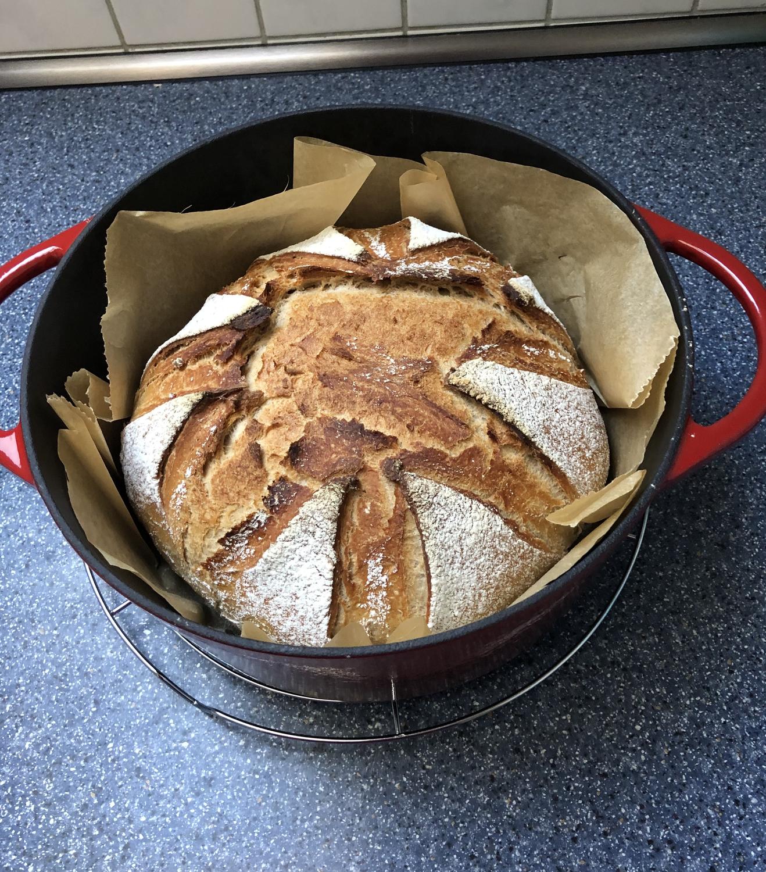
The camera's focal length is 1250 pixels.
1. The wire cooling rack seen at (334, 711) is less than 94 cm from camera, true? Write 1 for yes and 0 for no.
1
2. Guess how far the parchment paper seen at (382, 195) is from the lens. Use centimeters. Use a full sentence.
In camera coordinates, the parchment paper seen at (382, 195) has a depth of 62.8 cm.
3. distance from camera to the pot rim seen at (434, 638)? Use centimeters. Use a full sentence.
The depth of the pot rim seen at (434, 638) is 46.9 cm.
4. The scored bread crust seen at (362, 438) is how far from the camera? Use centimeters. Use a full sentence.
In camera coordinates, the scored bread crust seen at (362, 438) has a depth of 53.4 cm.
